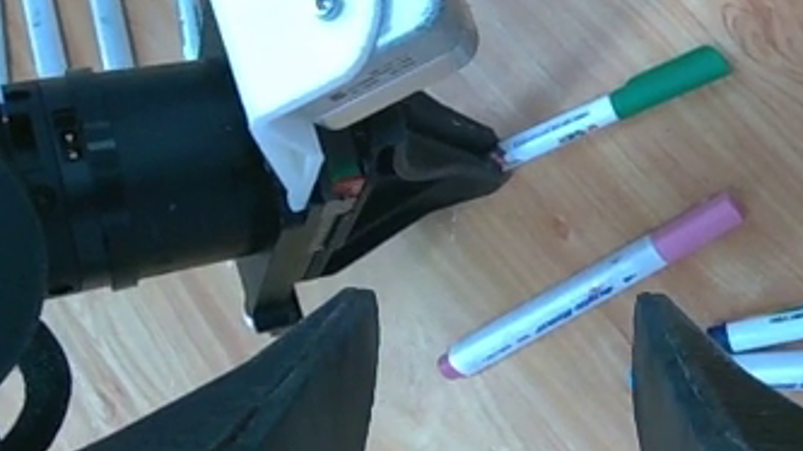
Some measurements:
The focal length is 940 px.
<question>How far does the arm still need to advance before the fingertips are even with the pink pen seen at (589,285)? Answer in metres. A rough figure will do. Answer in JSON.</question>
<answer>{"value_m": 0.11}</answer>
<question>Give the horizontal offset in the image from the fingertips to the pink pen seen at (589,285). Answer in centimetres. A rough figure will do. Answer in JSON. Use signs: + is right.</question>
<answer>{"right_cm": 2}</answer>
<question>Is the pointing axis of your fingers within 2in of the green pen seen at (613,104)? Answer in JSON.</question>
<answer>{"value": false}</answer>
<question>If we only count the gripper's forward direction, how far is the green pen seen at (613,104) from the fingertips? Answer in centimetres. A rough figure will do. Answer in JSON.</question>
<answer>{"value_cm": 16}</answer>
